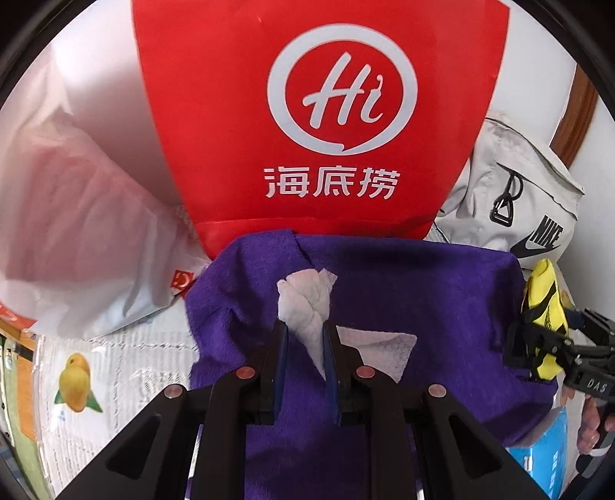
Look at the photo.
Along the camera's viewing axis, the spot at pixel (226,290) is 16.2 centimetres out.
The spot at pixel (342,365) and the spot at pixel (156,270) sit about 16.5 centimetres from each other.
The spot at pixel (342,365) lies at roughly 8.4 centimetres from the camera.
